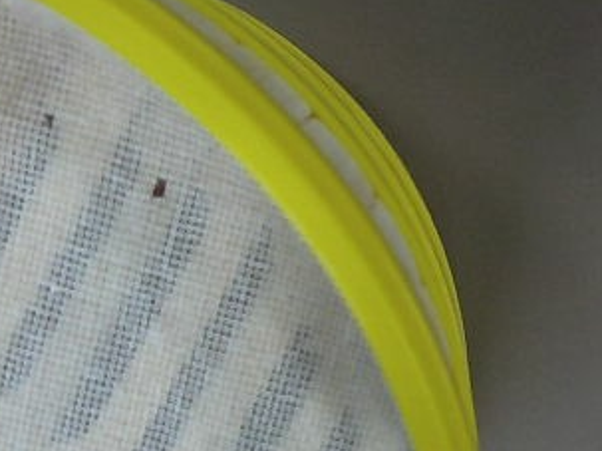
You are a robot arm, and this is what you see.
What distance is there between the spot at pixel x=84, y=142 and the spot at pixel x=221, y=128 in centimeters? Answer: 4.6 centimetres.
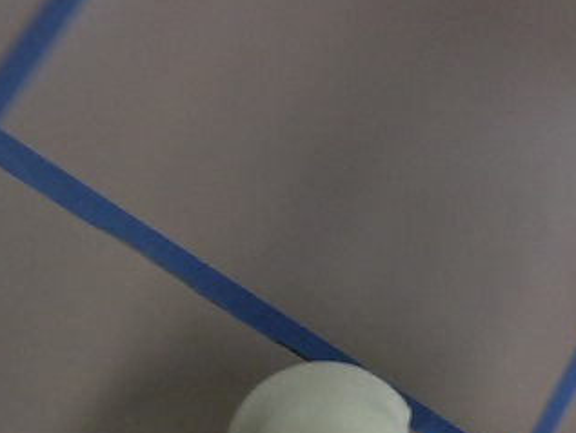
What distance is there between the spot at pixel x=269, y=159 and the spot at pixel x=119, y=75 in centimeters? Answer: 5.8 centimetres.
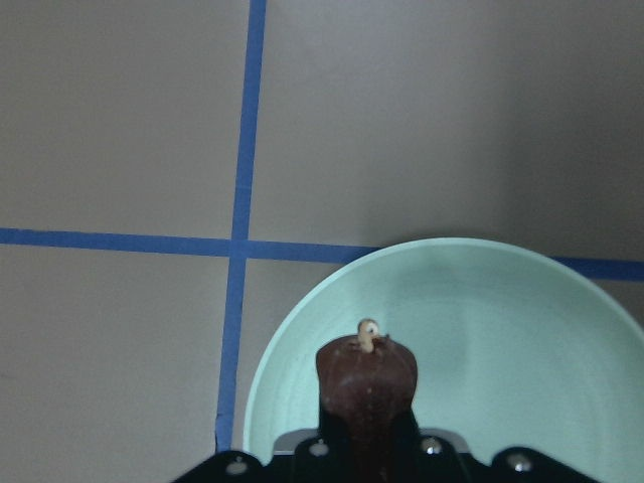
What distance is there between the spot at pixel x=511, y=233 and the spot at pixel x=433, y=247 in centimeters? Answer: 4.8 centimetres.
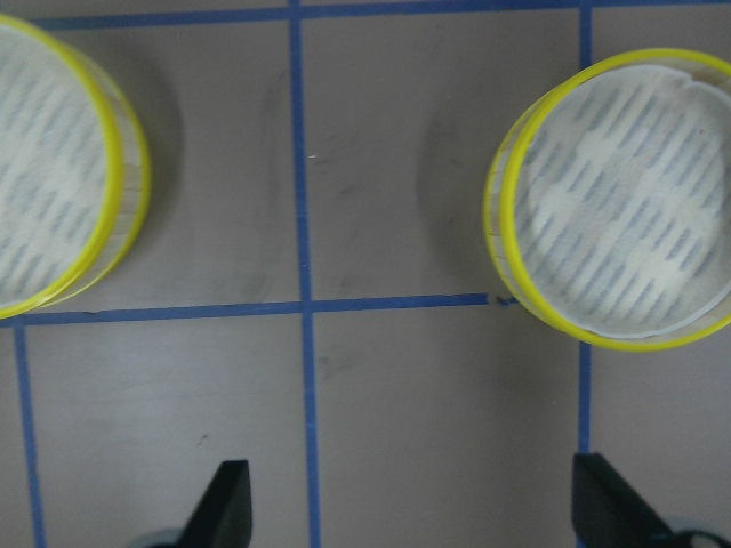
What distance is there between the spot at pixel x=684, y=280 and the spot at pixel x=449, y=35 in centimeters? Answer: 27.5 centimetres.
